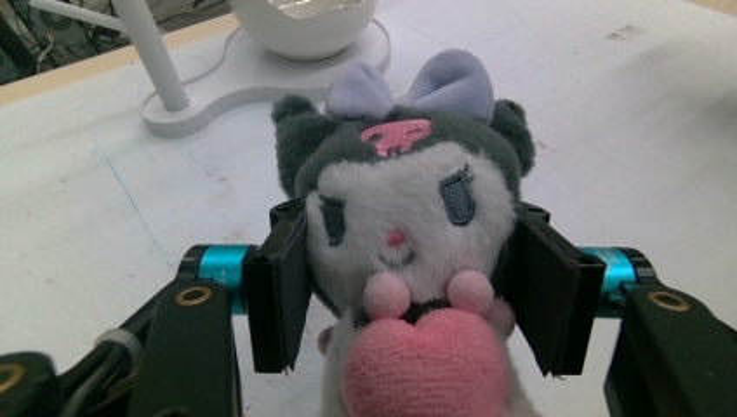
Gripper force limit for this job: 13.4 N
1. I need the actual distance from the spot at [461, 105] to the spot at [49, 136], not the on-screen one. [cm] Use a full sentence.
In the real scene, the spot at [461, 105] and the spot at [49, 136] are separated by 36.0 centimeters, point to point.
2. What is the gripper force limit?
The gripper force limit is 13.4 N.
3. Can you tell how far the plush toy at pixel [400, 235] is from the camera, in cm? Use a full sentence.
The range from the camera to the plush toy at pixel [400, 235] is 8.1 centimeters.
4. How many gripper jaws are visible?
Two gripper jaws are visible.
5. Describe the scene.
A black gripper with blue metallic parts is holding a soft character toy with a white face, a dark hood and a lavender bow, along with a pink heart. Behind it is a white work surface with a white stand and a rounded white object on it. Some cables are visible in the top left corner.
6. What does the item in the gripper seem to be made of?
It seems to be made of soft, fuzzy plush fabric.
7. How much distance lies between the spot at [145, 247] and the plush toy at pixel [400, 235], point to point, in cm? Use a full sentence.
The 3D distance between the spot at [145, 247] and the plush toy at pixel [400, 235] comes to 22.4 centimeters.
